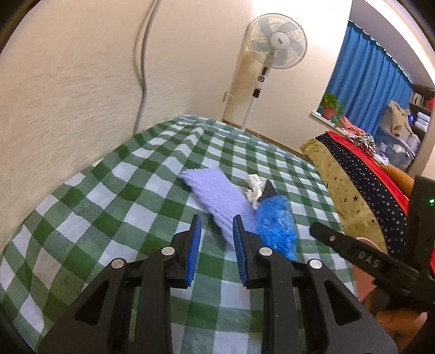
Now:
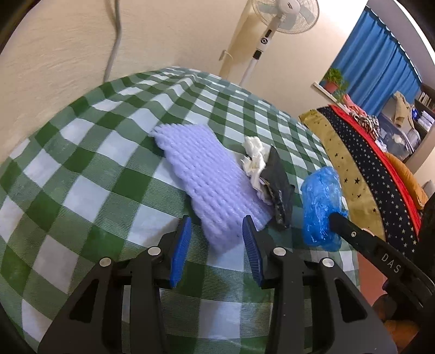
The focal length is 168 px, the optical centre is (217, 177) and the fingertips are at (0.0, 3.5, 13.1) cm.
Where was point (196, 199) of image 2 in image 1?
[216, 215]
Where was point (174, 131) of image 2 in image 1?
[196, 173]
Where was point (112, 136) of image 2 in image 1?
[153, 177]
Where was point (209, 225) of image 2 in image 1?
[225, 232]
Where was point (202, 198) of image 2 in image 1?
[220, 215]
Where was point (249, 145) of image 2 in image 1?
[251, 180]
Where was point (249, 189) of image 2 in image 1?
[251, 210]
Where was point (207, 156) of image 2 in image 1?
[220, 190]
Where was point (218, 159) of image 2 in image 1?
[229, 191]
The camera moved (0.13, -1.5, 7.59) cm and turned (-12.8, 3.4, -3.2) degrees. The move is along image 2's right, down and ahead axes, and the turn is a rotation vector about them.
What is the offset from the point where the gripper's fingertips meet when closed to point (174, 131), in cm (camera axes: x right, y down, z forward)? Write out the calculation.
In image 1: (196, 173)
Lens distortion: too large to triangulate
Estimated depth ≈ 17.4 cm
Right of the camera ≈ -4.7 cm
Down from the camera ≈ -5.1 cm
Offset = (right, down, depth) - fingertips = (-4.7, -5.1, 17.4) - (0.0, 3.5, 13.1) = (-4.7, -8.6, 4.3) cm
Is that point where the fingertips would close? no
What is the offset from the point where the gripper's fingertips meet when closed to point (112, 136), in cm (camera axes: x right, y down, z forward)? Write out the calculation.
In image 1: (153, 177)
Lens distortion: too large to triangulate
Estimated depth ≈ 13.9 cm
Right of the camera ≈ -10.4 cm
Down from the camera ≈ -4.1 cm
Offset = (right, down, depth) - fingertips = (-10.4, -4.1, 13.9) - (0.0, 3.5, 13.1) = (-10.4, -7.6, 0.8) cm
Is that point where the fingertips would close? no
